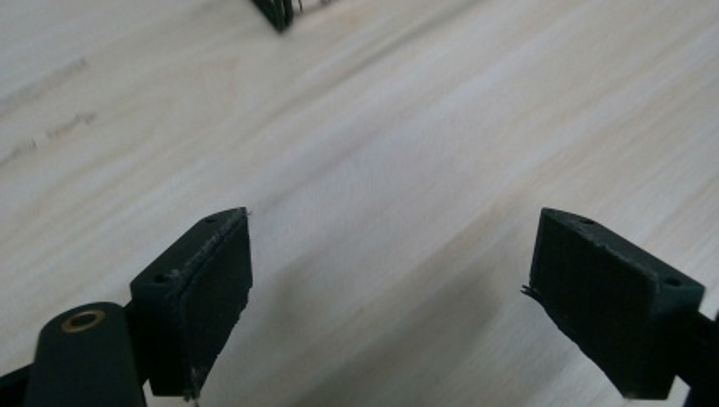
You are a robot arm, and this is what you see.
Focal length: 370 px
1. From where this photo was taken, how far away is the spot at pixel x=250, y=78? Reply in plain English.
14.7cm, roughly.
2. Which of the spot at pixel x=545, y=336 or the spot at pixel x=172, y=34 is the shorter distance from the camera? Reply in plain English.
The spot at pixel x=545, y=336.
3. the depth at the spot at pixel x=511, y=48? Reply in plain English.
Looks like 15.0cm.
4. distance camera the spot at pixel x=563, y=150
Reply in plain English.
The spot at pixel x=563, y=150 sits about 13.4cm away.
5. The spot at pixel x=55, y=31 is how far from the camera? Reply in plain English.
I'd estimate 15.7cm.
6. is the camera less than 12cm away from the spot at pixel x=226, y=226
yes
